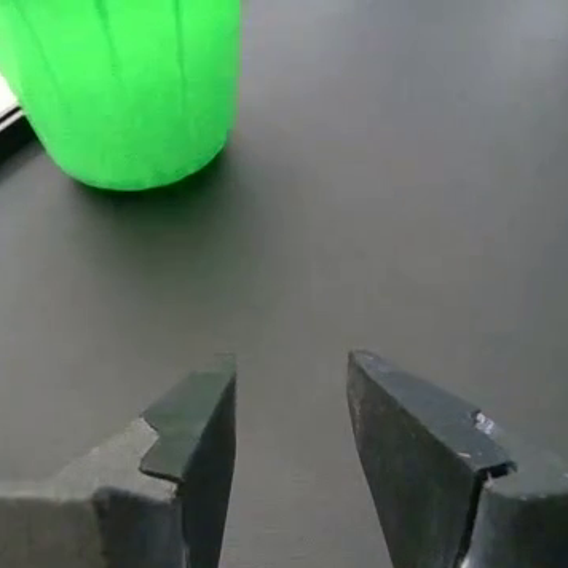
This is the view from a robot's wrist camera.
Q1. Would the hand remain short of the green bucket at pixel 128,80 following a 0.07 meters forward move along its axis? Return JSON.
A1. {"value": true}

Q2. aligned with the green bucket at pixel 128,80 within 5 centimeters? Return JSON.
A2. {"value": false}

